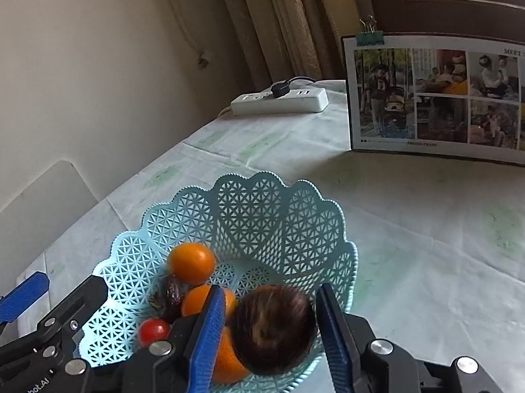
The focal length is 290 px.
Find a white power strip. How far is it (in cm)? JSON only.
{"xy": [301, 100], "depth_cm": 46.9}
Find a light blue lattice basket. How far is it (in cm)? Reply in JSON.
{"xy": [266, 231], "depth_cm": 26.2}
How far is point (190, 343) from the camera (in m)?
0.081
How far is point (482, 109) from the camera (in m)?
0.247
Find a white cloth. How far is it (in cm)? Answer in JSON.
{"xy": [443, 239], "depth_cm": 21.8}
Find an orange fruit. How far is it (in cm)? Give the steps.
Position in the image: (190, 261)
Endpoints: (174, 247), (209, 276)
Size in the image = √((209 - 174)² + (276 - 247)²) = 45 px
Physical size ≈ 3.9 cm
Distance = focal length × physical size / size in the image = 290 × 3.9 / 45 = 25.1 cm
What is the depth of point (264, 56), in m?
0.779
